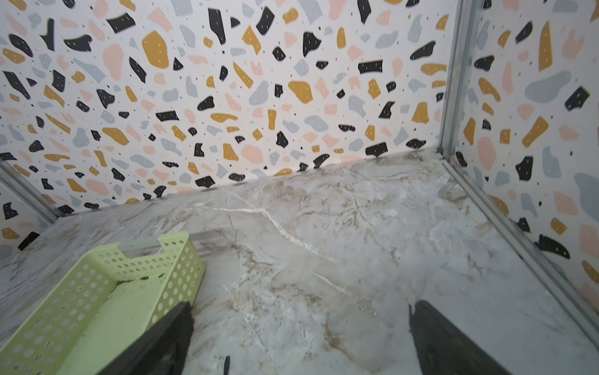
closer: the point at (471, 264) or the point at (143, 162)	point at (471, 264)
measured depth of the point at (407, 138) (cm)	57
lens-to-point at (430, 141) distance (cm)	57
the point at (407, 138)–the point at (119, 117) distance (cm)	73
less depth (the point at (563, 216) vs the point at (119, 117))	point at (563, 216)
the point at (169, 213) depth estimate (cm)	60
range the point at (563, 216) to the point at (169, 213) (cm)	77
distance from the point at (430, 141) to the point at (471, 264) (cm)	34
